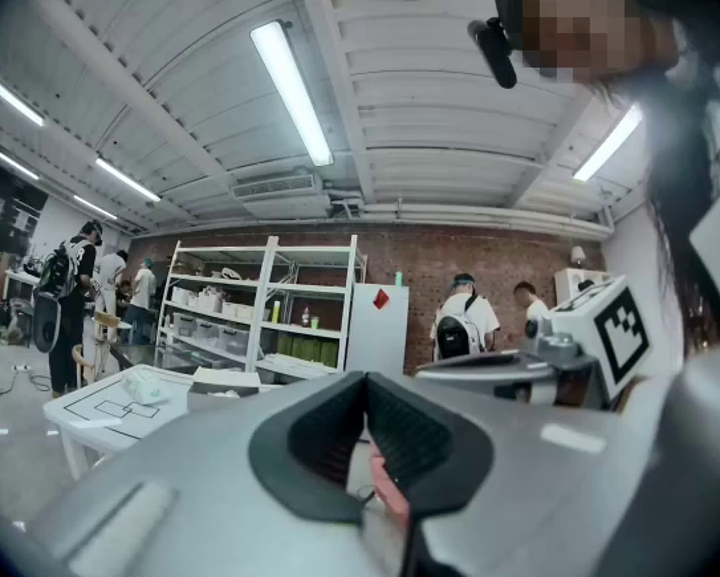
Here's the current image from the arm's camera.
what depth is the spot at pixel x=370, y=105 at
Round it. 1.4 m from the camera.
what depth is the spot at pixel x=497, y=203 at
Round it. 2.4 m from the camera.
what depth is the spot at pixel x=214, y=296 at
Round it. 2.3 m from the camera.
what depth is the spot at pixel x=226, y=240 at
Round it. 3.2 m from the camera.
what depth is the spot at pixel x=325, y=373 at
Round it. 1.9 m from the camera.
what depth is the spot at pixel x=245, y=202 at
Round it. 2.5 m from the camera.
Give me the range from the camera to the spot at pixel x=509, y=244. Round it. Estimated at 2.4 m.
